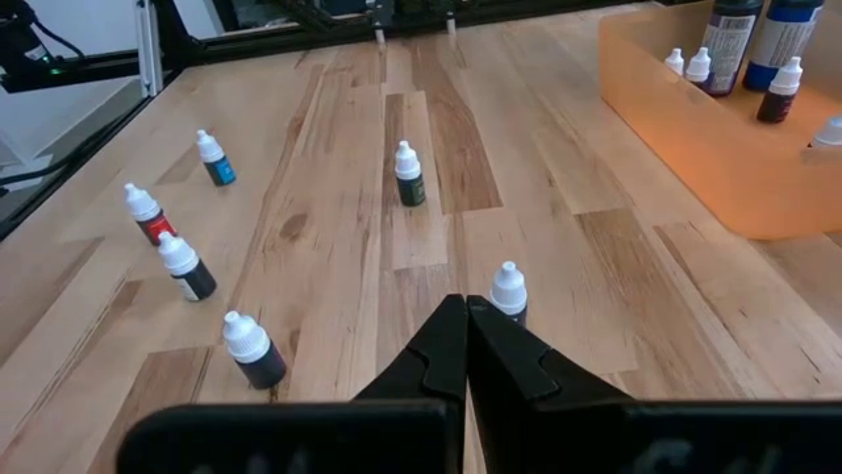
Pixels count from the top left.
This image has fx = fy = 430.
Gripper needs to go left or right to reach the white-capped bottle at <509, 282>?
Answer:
right
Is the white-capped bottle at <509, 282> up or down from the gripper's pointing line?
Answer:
down
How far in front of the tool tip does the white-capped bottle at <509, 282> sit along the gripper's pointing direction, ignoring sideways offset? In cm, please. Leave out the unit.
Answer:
8.2
